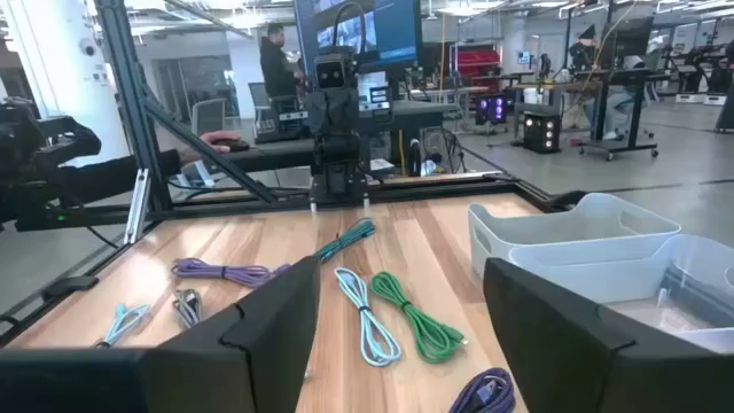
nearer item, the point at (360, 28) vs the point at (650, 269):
The point at (650, 269)
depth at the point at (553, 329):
0.073 meters
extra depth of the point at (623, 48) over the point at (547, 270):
3.251 meters
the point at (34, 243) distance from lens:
0.676 meters
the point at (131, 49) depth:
0.645 meters
